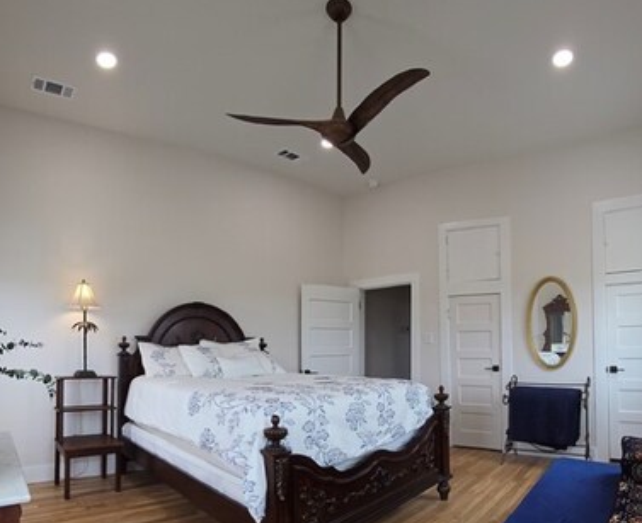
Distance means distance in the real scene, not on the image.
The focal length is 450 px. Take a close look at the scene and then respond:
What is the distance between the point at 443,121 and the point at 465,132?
1.13ft

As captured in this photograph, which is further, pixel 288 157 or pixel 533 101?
pixel 288 157

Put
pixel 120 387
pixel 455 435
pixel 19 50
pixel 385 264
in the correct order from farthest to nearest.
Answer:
pixel 385 264, pixel 455 435, pixel 120 387, pixel 19 50

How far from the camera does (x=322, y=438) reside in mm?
2406

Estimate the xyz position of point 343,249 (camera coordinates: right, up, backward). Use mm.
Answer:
(322, 117, -6557)

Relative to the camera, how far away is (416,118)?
4400mm

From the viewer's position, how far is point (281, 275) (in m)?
5.69

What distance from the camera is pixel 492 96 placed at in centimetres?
400

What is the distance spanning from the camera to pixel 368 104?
273 centimetres

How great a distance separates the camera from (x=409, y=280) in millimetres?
5738

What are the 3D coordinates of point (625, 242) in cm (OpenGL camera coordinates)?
(296, 15, -436)

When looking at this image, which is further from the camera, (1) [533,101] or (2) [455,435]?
(2) [455,435]

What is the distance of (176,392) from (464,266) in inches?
141

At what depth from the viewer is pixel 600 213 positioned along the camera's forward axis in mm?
4530

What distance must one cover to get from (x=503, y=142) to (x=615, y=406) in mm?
2889

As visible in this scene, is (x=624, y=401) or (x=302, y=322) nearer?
(x=624, y=401)

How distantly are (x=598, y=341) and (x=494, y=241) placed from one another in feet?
4.96

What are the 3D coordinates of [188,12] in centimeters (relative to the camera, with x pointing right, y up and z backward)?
(-84, 153, -309)

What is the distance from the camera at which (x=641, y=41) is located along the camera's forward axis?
332 centimetres

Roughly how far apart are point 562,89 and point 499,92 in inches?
19.9

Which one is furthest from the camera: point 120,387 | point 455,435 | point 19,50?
point 455,435

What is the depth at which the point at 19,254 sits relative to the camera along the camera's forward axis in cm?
394

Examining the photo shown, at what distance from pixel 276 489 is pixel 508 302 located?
3715mm
